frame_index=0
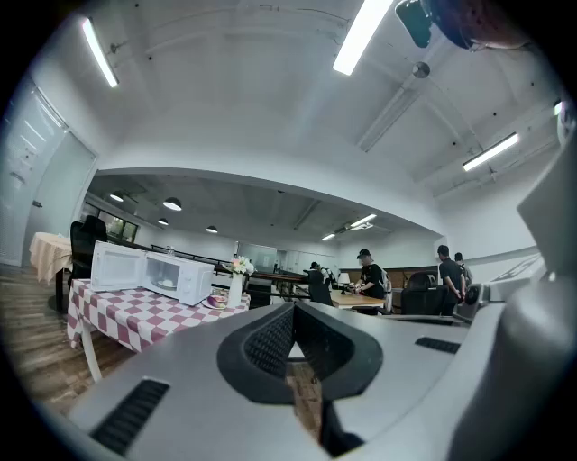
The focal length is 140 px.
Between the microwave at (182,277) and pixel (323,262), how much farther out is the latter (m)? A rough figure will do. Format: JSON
{"estimate_m": 4.9}
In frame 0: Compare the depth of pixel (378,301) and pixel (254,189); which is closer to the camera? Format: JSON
{"estimate": "pixel (378,301)"}
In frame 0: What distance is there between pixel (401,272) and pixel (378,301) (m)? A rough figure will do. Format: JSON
{"estimate_m": 2.9}
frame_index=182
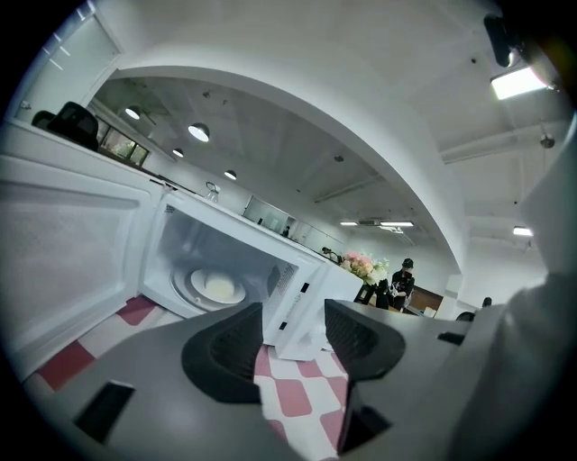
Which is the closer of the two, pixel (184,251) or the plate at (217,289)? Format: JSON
{"estimate": "plate at (217,289)"}
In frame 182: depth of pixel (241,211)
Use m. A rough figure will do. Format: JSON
{"estimate_m": 4.9}
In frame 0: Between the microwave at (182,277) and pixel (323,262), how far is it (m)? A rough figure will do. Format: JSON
{"estimate_m": 5.5}
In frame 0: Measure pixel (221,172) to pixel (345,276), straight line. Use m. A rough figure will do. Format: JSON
{"estimate_m": 2.4}
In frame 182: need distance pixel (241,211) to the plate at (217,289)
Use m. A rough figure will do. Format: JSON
{"estimate_m": 5.0}
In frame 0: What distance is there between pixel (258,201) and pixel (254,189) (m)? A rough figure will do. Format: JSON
{"estimate_m": 0.6}
